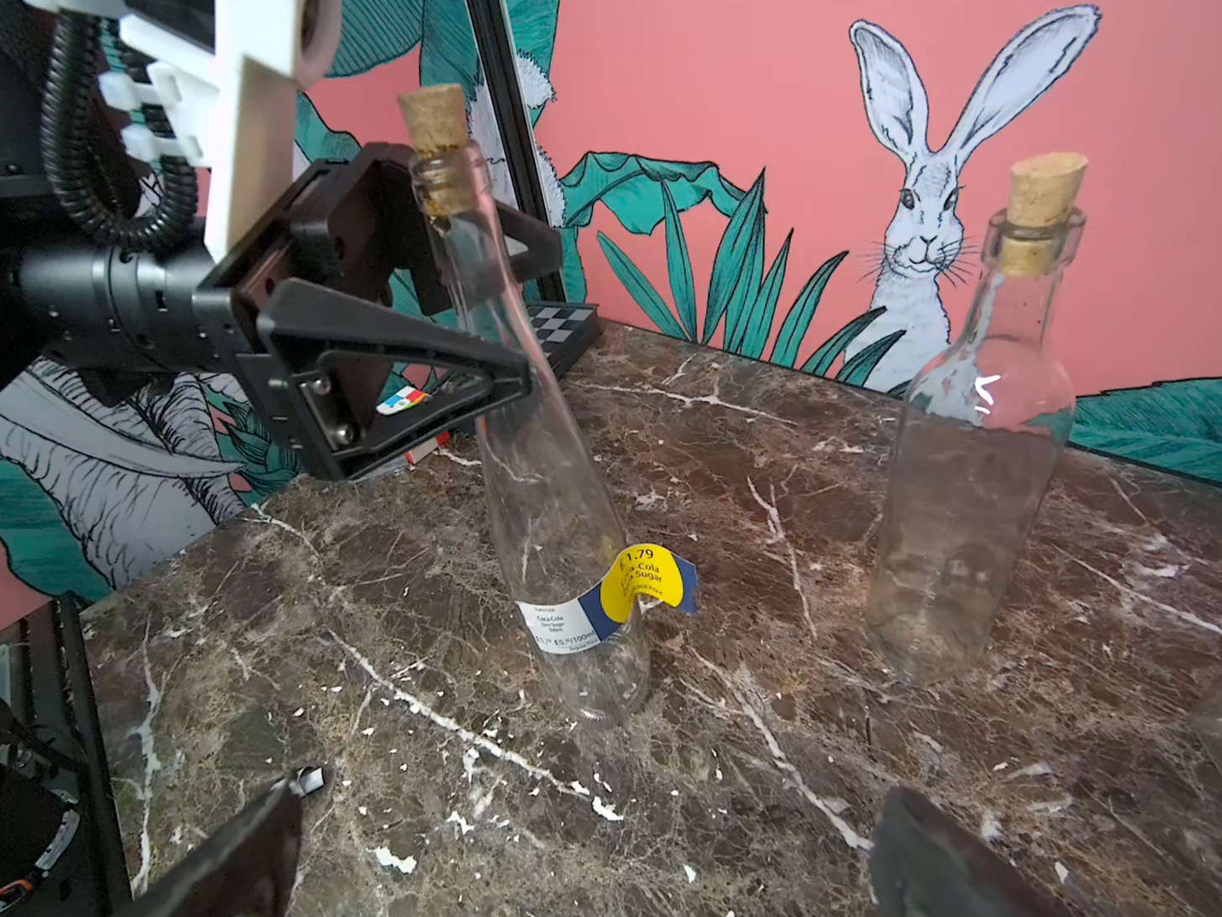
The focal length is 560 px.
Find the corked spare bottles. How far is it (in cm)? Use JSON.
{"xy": [968, 464], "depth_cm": 24.9}
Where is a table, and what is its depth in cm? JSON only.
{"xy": [742, 845], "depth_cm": 31.5}
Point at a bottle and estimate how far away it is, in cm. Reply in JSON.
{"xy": [550, 535], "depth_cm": 25.2}
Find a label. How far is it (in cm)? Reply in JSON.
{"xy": [621, 589], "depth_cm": 28.6}
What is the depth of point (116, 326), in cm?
20.6
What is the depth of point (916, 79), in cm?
45.0
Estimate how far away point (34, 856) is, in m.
0.373
